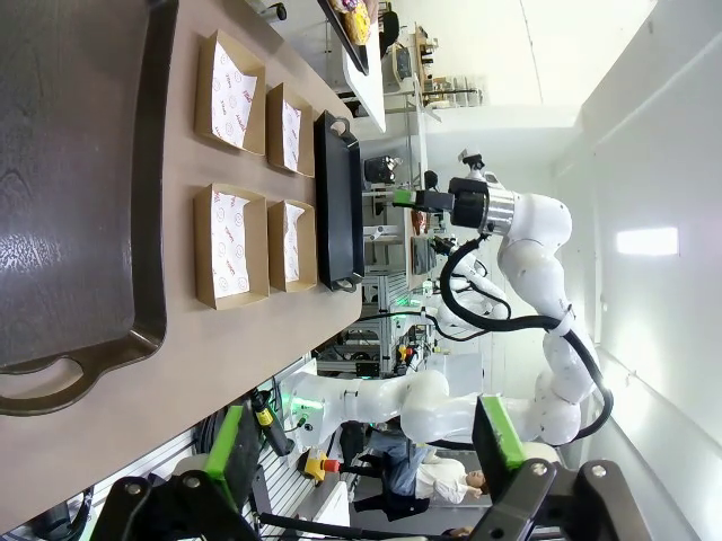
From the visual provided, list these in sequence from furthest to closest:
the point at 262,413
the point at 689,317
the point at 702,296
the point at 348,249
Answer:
the point at 689,317, the point at 702,296, the point at 348,249, the point at 262,413

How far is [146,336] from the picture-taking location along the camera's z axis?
0.34 m

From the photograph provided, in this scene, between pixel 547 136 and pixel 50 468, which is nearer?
pixel 50 468

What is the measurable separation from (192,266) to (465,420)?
0.71 metres

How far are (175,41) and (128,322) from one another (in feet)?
1.04

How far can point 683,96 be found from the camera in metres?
1.77

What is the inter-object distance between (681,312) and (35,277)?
2.92 metres

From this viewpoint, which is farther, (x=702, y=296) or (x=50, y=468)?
(x=702, y=296)

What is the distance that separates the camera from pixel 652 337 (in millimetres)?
2429

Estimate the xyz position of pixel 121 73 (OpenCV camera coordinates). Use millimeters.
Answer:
(-226, -192, 306)

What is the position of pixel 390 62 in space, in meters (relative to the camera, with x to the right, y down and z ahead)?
(0.330, -2.353, 4.070)

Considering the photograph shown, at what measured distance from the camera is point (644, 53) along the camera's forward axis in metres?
2.12

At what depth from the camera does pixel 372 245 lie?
2.96 meters

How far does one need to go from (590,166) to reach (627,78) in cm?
122.8

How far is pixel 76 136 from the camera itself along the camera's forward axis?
265 mm

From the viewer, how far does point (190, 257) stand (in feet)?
1.42

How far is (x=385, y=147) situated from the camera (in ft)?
14.13

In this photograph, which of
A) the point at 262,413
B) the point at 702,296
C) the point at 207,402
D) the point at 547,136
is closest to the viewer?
the point at 207,402

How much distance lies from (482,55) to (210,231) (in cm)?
442.9

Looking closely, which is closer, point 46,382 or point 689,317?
point 46,382

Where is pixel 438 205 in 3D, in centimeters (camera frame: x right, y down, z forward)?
(13.4, -12.2, 69.0)

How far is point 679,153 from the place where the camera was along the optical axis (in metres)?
1.95

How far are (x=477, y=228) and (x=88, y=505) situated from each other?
74.0cm
